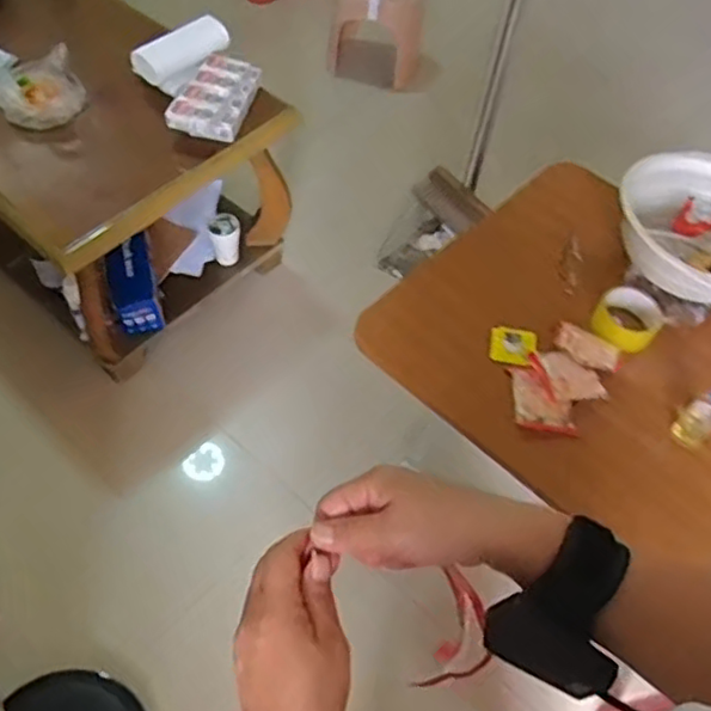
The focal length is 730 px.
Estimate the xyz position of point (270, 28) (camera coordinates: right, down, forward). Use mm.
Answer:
(-248, -949, 2121)

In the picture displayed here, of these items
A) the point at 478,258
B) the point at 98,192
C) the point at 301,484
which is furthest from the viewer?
the point at 301,484

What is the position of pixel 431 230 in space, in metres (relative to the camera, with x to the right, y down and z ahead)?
(0.191, -0.315, 1.847)

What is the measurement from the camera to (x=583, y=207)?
1218mm

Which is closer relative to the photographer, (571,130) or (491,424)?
(491,424)

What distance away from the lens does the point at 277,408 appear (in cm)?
174.5

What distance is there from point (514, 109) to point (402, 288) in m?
1.071

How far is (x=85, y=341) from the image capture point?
1.489m

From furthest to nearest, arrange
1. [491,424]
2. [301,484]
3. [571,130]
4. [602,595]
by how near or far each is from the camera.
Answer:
1. [571,130]
2. [301,484]
3. [491,424]
4. [602,595]

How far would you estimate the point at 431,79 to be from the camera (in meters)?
2.144

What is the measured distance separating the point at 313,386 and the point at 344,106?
96.3 centimetres

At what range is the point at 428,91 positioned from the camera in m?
2.149

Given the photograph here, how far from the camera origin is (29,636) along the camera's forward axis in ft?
4.205

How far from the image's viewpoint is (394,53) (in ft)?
6.824

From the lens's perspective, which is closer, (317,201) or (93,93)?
(93,93)

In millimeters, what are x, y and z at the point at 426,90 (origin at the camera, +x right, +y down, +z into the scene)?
(203, -772, 2146)

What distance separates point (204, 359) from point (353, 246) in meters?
0.454

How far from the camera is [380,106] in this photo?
2.205 metres

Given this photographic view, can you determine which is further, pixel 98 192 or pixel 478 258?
pixel 98 192

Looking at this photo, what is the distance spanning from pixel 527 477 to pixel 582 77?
1319mm

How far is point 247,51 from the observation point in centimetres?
217.2

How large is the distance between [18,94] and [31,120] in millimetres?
54

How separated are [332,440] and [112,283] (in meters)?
0.635
